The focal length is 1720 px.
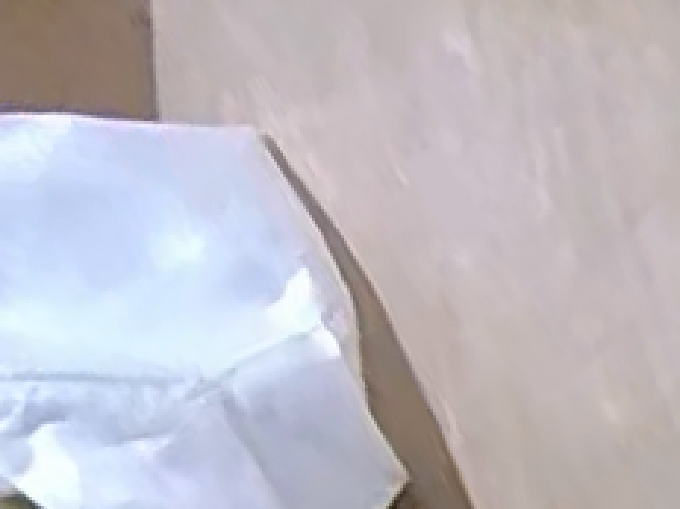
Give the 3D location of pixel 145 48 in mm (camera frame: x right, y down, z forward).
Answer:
(-135, -145, 1226)

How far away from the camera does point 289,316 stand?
902 millimetres

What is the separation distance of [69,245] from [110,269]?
0.083ft

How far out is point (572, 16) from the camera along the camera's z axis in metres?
0.820

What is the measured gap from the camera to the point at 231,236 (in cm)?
95.6

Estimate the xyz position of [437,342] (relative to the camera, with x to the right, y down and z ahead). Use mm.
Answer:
(55, 49, 966)

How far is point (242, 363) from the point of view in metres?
0.892

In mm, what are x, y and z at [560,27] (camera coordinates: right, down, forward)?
(108, -112, 840)

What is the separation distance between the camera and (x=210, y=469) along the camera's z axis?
0.857 meters

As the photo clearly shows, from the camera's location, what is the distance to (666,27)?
2.226ft

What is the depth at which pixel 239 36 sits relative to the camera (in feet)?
3.882

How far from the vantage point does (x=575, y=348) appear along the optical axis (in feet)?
2.654

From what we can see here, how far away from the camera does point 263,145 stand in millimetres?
1024
